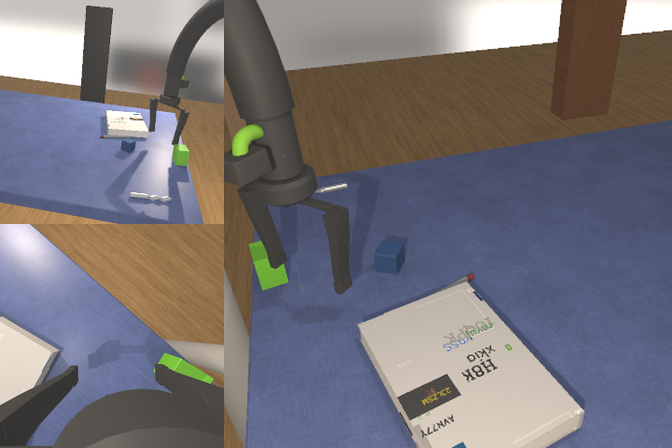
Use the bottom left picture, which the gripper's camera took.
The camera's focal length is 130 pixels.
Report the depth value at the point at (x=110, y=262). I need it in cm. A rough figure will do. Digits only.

107

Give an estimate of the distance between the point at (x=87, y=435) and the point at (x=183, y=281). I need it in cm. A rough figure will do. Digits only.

130

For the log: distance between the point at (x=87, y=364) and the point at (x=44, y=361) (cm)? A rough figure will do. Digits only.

6

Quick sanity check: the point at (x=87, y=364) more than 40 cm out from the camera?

no

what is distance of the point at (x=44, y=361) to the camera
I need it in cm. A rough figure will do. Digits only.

17

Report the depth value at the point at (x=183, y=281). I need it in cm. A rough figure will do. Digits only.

108

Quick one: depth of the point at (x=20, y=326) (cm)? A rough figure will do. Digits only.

20

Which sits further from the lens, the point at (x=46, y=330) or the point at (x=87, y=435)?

point at (x=46, y=330)

